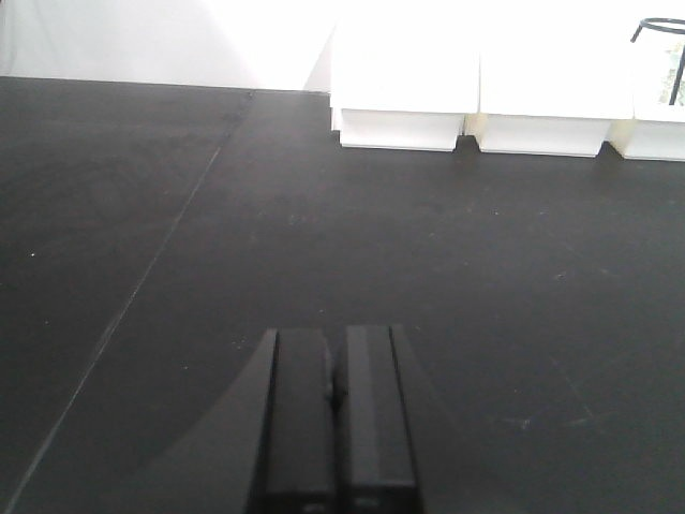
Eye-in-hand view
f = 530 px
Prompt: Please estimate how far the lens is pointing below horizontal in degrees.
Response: 35°

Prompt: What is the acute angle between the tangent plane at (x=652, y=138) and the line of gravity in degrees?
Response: 21°

